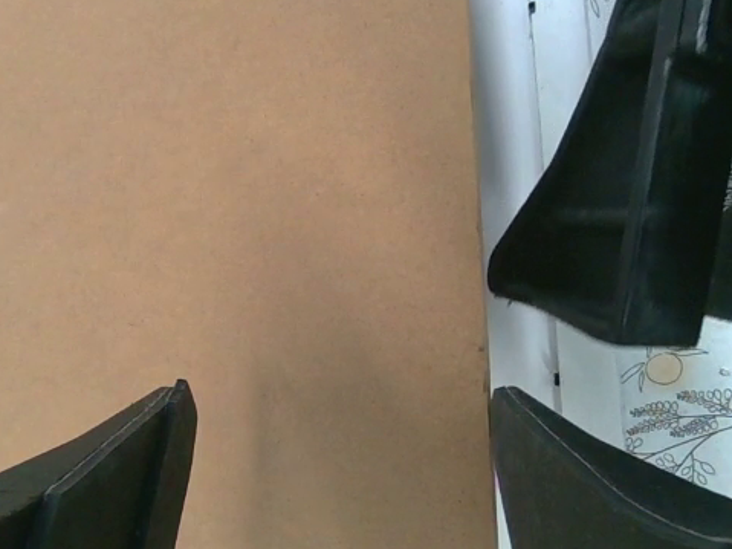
- 3D distance between the point at (514, 147) and the point at (135, 331): 17 centimeters
- the point at (61, 230) to the point at (289, 384) dist: 14 centimeters
- the point at (595, 303) distance from viewpoint: 14 centimeters
